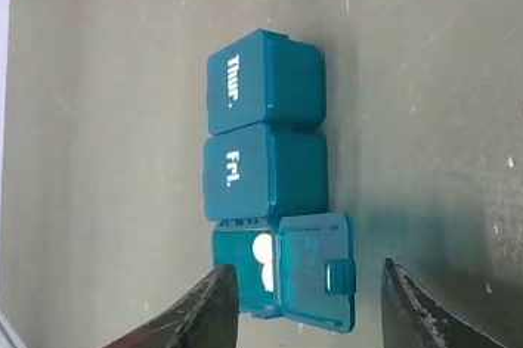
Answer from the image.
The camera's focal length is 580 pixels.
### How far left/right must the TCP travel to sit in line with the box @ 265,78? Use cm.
Estimate: 1.4 cm to the left.

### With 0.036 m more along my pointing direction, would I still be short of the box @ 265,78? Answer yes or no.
Yes

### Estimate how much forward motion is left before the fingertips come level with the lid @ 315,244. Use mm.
7 mm along the approach axis.

